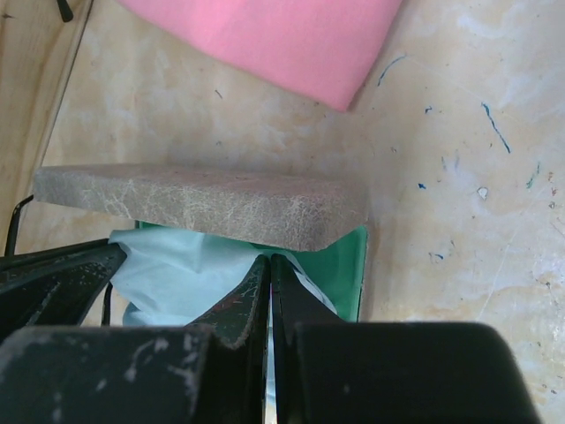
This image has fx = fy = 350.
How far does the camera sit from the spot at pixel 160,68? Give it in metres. 0.236 m
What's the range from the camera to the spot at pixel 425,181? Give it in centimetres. 16.4 cm
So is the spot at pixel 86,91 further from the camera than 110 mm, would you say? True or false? true
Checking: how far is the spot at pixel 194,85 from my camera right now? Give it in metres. 0.223 m
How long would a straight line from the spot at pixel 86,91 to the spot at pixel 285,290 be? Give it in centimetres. 26.4 cm
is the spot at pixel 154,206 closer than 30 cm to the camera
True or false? true
